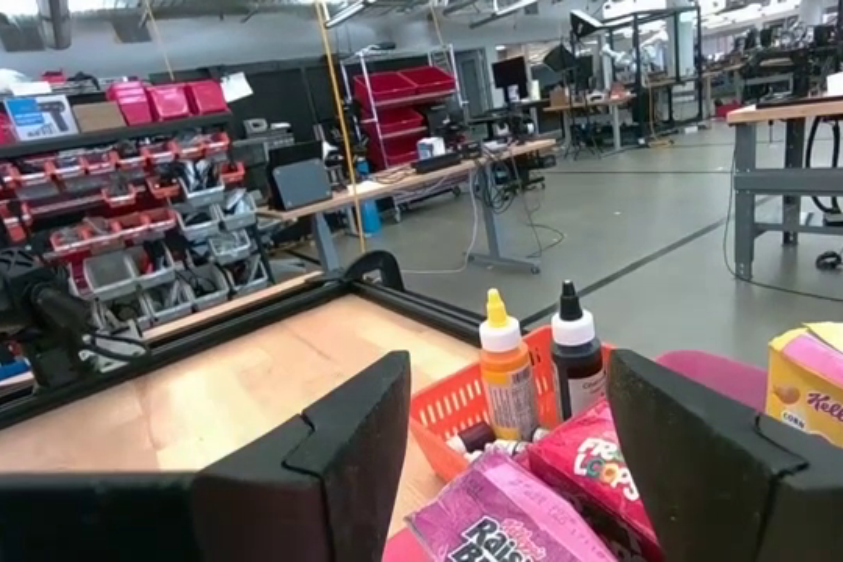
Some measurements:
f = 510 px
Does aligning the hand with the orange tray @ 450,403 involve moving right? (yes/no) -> no
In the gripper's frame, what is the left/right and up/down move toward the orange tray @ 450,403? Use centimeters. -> left by 1.7, down by 15.4
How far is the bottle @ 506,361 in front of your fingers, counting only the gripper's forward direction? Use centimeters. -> 20.0
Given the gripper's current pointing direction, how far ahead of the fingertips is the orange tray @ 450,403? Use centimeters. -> 21.7
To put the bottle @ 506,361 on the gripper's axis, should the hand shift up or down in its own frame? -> down
